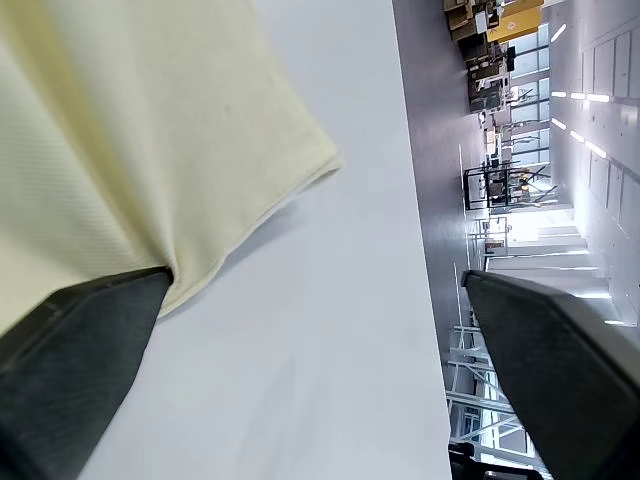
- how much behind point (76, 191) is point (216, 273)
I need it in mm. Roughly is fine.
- 32 millimetres
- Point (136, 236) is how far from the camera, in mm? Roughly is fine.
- 83 millimetres
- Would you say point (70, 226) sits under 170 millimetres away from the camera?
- yes
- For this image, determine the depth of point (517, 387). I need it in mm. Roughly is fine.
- 73 millimetres
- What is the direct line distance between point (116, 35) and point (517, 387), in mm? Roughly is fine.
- 131 millimetres
